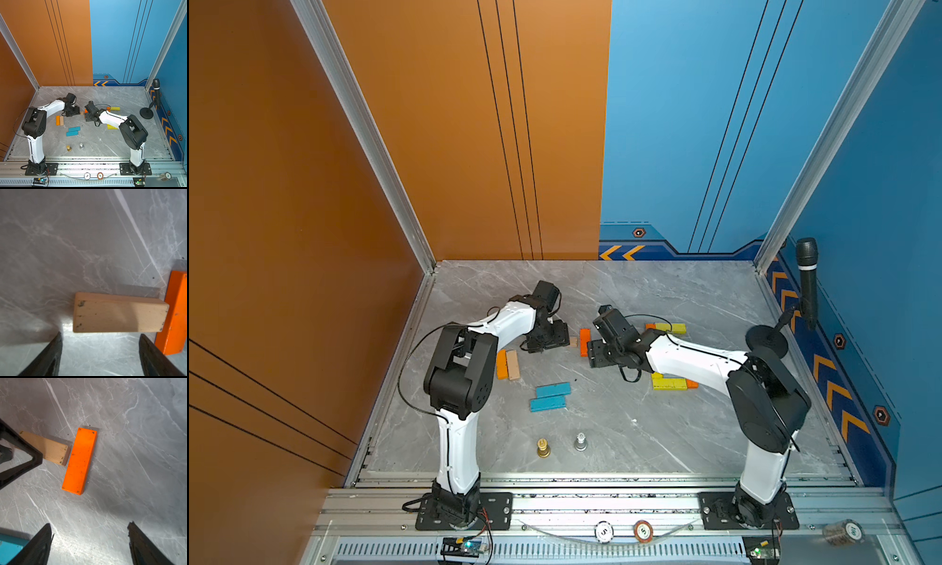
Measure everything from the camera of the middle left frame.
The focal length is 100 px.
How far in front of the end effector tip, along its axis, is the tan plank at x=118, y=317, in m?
0.006 m
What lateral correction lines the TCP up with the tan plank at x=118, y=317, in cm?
right by 1.5 cm
